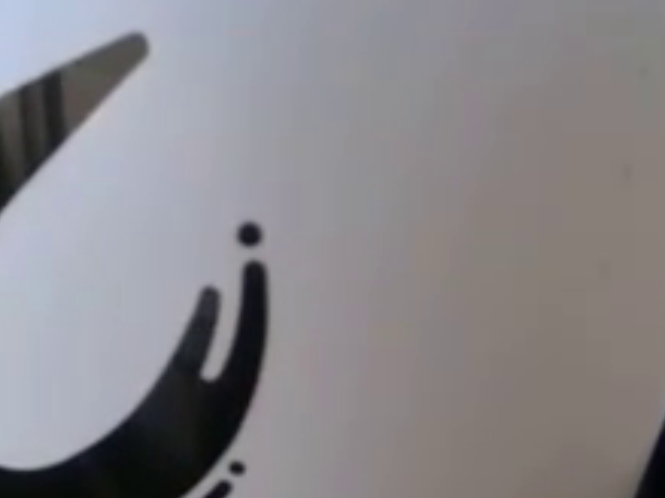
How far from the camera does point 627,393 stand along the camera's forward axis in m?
0.072

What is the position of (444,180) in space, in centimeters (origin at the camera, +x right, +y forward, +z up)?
(0.6, 5.9, 0.4)

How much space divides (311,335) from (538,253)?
0.047 ft

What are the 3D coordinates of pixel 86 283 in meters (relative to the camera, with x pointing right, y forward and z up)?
(-0.015, 0.061, -0.002)

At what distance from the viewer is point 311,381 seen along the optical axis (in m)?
0.062

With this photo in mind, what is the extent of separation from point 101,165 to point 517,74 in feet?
0.078

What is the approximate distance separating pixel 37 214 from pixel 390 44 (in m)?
0.023

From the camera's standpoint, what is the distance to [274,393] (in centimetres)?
6.2

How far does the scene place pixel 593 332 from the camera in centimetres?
6.7

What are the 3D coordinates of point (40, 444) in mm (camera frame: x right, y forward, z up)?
(-20, 66, -13)

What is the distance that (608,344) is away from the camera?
6.8cm

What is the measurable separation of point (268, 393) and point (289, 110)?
18 mm

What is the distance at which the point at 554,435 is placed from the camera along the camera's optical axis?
0.229 feet

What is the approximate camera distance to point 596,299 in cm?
6.6

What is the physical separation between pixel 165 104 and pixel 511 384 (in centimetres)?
2.8

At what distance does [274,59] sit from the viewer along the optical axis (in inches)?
2.16

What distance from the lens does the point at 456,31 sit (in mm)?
56
